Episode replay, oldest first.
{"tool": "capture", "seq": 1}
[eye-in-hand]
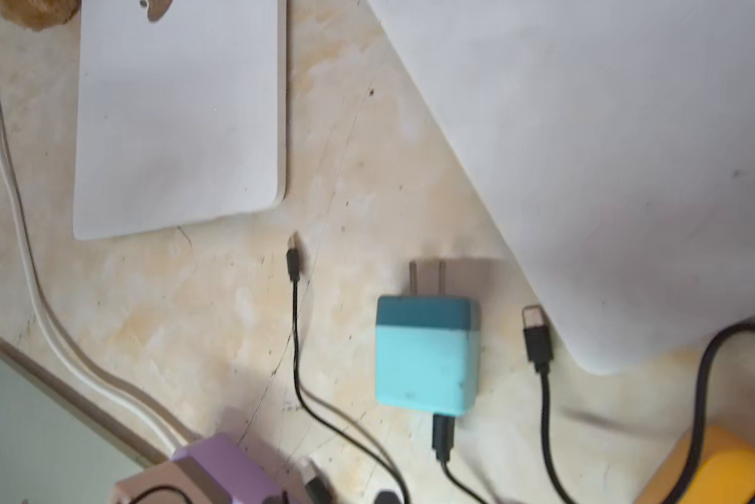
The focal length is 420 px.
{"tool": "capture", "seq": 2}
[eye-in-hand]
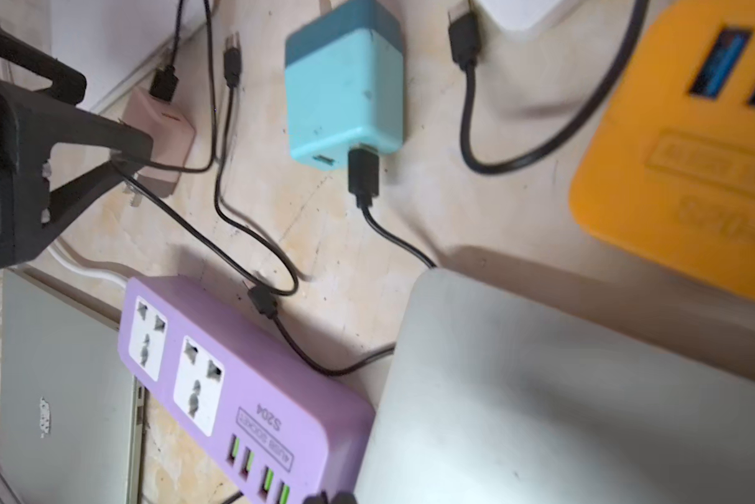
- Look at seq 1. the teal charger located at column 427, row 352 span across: 43 mm
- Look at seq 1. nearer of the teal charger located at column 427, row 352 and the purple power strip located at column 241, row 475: the teal charger
